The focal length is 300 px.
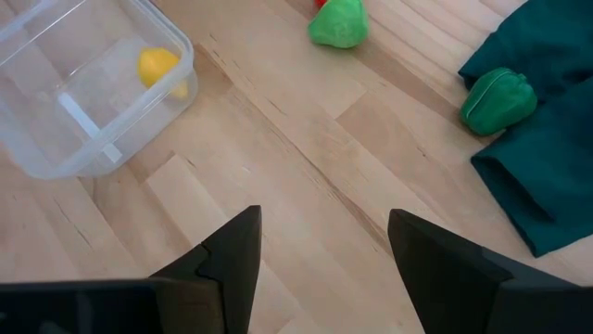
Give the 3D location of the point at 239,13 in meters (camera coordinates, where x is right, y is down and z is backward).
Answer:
(-0.064, -0.182, -0.349)

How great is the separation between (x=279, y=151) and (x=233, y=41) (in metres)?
0.14

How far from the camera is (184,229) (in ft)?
0.93

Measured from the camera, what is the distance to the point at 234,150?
301 mm

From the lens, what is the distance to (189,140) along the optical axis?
308 millimetres

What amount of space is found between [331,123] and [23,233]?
32.4 cm

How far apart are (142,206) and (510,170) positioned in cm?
32.8

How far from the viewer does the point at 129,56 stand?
344 millimetres

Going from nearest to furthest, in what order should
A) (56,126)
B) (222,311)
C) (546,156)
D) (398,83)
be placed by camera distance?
(222,311) < (546,156) < (398,83) < (56,126)

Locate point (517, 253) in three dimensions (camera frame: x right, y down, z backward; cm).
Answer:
(18.7, 7.0, -25.0)

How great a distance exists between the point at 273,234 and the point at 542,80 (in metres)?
0.28

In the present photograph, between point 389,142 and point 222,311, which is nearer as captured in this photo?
point 222,311

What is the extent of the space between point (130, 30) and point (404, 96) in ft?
1.06

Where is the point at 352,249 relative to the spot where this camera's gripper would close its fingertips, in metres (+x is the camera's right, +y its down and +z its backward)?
(0.040, 0.050, -0.155)

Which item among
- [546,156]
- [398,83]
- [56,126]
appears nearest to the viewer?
[546,156]

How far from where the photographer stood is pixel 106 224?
11.49 inches

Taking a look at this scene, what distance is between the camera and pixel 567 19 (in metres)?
0.27

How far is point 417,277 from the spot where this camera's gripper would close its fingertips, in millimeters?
35

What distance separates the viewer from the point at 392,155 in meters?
0.28

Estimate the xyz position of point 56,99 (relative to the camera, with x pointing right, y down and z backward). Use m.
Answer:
(-0.268, -0.079, -0.337)

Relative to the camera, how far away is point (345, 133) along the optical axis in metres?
0.29

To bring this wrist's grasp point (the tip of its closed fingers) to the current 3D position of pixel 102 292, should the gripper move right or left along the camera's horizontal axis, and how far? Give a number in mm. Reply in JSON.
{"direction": "left", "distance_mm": 34}

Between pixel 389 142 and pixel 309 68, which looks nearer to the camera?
pixel 389 142

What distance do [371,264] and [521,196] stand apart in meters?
0.14

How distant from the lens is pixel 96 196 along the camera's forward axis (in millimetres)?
301

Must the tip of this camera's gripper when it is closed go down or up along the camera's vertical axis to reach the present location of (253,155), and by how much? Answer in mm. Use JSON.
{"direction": "up", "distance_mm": 33}

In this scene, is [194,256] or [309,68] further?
[309,68]
